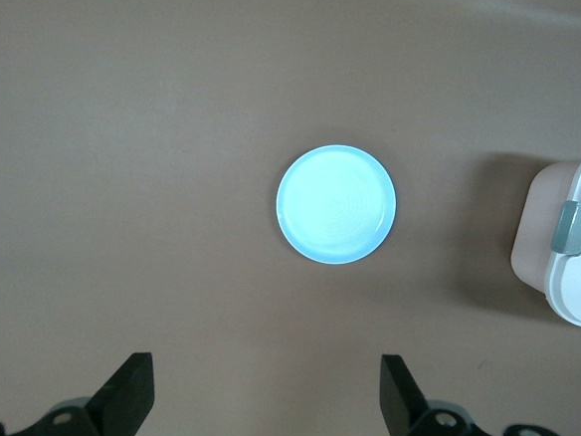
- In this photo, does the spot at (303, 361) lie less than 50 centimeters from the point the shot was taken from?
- no
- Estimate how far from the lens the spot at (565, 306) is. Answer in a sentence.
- The z-distance from the camera to the spot at (565, 306) is 48.0 centimeters.
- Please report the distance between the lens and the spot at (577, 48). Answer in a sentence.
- The spot at (577, 48) appears at a camera distance of 59.3 centimeters.
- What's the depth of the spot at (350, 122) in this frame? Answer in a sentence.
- The distance from the camera to the spot at (350, 122) is 60.8 centimeters.
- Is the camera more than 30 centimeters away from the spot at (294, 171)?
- yes
